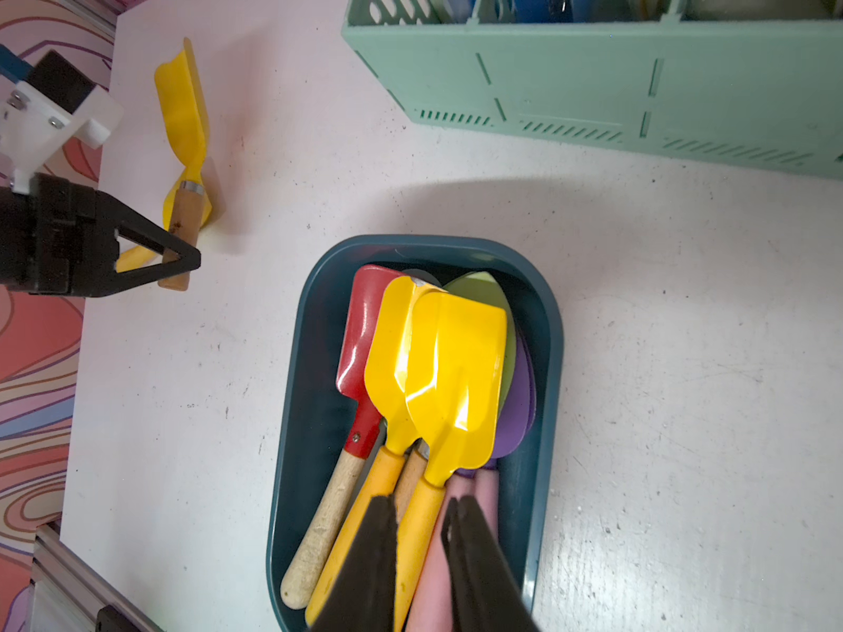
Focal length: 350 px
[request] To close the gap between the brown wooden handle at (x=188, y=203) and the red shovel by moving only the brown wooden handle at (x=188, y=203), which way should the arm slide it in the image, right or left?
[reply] right
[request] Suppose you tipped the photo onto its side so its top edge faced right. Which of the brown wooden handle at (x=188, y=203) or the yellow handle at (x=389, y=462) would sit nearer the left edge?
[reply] the yellow handle
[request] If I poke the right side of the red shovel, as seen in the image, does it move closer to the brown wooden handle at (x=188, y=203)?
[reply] yes
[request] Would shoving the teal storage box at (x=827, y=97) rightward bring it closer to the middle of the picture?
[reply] no
